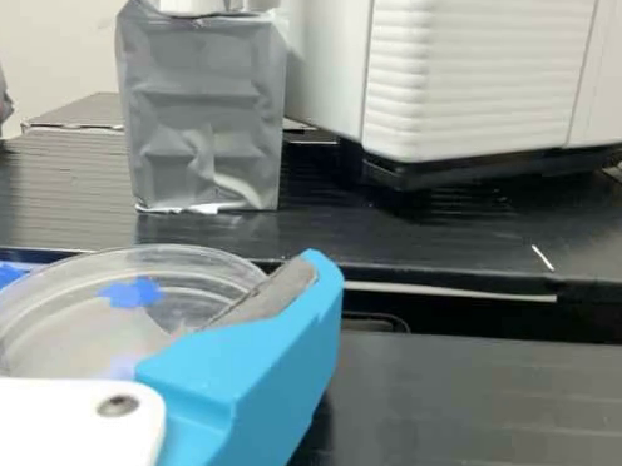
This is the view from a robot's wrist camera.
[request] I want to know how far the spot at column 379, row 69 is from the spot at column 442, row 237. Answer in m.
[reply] Around 0.099 meters
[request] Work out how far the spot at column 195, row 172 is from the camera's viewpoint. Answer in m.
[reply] Around 0.324 meters
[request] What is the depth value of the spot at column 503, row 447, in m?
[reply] Around 0.153 meters
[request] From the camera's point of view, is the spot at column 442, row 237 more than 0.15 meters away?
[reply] Yep
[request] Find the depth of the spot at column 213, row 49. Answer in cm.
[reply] Around 29.7 centimeters
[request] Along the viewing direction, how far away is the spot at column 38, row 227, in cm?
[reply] Around 30.5 centimeters
